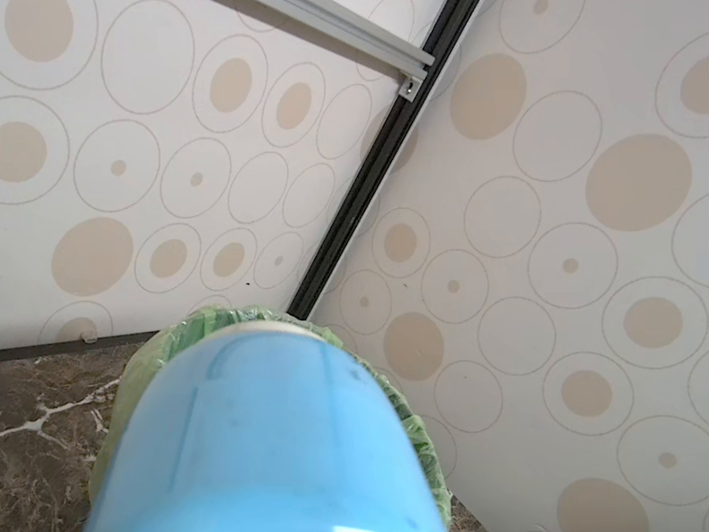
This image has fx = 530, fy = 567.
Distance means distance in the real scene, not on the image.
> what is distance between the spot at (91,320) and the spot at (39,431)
~0.200 m
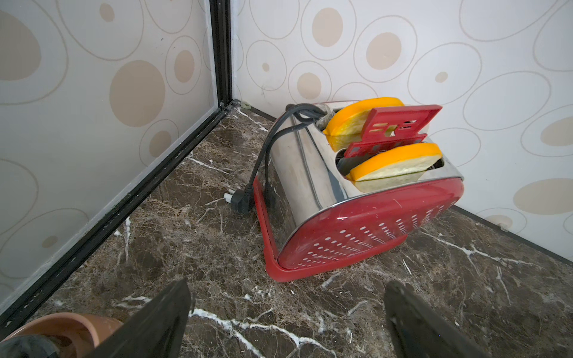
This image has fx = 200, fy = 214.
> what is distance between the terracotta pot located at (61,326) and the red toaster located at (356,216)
~0.283 m
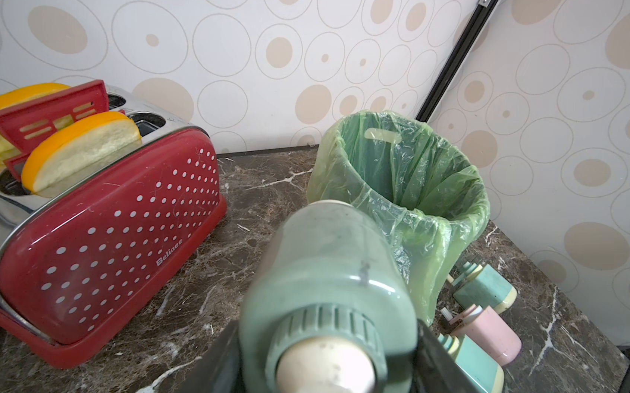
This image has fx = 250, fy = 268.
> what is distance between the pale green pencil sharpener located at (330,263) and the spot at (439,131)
~0.903 m
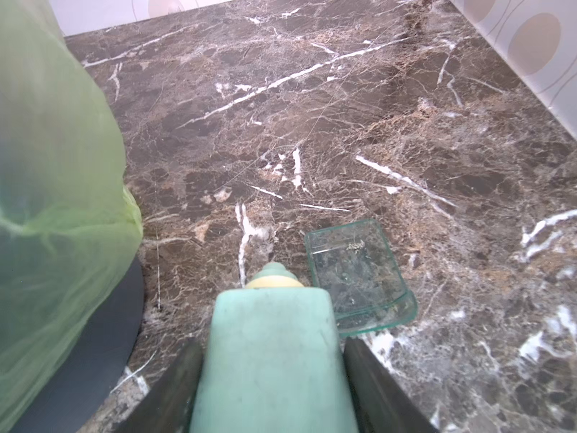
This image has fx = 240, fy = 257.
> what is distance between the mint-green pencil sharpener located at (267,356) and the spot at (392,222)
~0.154 m
